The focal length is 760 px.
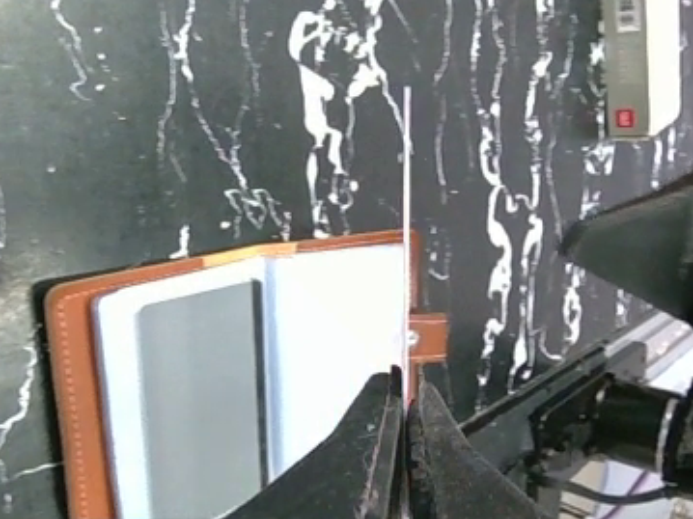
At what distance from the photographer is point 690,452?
1.567ft

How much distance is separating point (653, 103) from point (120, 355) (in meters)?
0.408

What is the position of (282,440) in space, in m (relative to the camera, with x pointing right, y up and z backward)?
(-0.025, -0.072, -0.300)

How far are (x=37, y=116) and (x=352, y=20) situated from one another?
143mm

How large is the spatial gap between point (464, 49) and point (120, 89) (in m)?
0.197

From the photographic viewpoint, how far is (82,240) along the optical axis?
9.43 inches

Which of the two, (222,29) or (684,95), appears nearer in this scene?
(222,29)

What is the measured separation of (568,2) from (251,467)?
34.1cm

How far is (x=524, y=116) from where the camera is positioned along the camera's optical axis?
1.434ft

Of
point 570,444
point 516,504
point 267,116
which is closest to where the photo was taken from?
point 516,504

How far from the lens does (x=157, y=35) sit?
25.1 cm

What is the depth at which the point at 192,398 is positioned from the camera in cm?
26.5

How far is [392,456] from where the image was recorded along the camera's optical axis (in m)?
0.098

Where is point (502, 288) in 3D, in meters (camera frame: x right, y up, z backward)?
(0.093, -0.017, -0.444)

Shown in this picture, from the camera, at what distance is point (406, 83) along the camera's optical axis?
0.351 m

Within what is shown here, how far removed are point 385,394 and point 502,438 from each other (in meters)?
0.366

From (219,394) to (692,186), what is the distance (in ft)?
0.612

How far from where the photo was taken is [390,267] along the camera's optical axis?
1.045 feet

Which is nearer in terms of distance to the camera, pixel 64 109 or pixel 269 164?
pixel 64 109

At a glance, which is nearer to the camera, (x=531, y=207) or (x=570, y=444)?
(x=531, y=207)

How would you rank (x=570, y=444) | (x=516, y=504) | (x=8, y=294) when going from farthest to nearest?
(x=570, y=444) > (x=8, y=294) > (x=516, y=504)

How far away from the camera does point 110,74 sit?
241 mm

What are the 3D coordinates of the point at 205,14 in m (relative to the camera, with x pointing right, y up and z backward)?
(-0.047, 0.083, -0.264)
